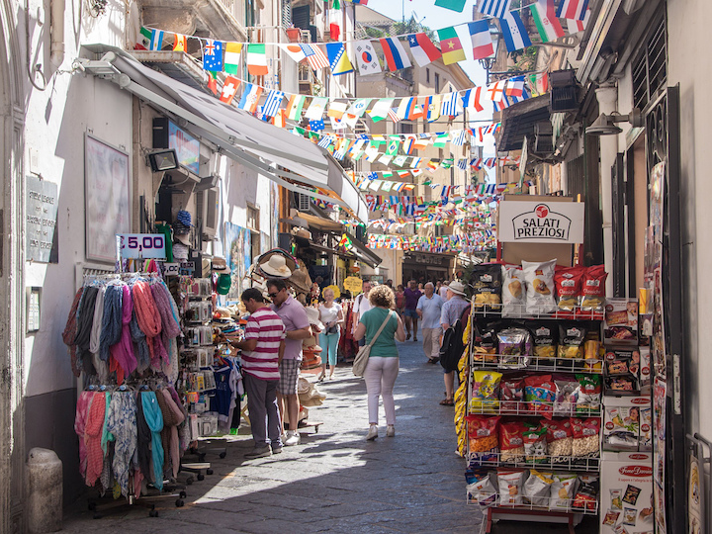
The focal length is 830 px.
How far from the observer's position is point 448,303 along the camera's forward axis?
12816 mm

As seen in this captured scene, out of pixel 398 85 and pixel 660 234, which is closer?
pixel 660 234

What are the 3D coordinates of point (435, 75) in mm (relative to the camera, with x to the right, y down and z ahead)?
(6121, -14715, 64077)

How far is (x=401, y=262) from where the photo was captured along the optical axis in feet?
177

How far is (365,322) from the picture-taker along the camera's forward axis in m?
9.46

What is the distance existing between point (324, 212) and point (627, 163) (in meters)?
21.9

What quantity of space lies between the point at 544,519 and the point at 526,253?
187 cm

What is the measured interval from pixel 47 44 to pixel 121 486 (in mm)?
3372

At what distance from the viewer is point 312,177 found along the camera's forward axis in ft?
30.8

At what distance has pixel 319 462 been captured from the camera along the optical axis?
8.08 meters

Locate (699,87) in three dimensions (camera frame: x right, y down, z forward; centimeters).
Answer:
(178, -93, 432)

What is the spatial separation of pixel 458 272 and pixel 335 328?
744cm

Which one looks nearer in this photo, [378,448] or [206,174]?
[378,448]

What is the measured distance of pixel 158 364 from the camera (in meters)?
6.47

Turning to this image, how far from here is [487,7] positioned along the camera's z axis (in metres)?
7.66

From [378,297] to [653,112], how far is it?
4.90m

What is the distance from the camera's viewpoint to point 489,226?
34670 mm

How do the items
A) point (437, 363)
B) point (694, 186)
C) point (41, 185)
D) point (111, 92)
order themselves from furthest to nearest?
1. point (437, 363)
2. point (111, 92)
3. point (41, 185)
4. point (694, 186)

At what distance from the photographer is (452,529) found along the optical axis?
5.83m

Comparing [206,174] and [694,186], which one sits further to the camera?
[206,174]

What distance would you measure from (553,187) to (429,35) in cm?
629

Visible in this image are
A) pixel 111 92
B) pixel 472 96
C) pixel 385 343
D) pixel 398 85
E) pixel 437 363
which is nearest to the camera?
pixel 111 92

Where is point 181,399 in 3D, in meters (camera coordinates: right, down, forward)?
(-1.54, 1.17, 7.36)
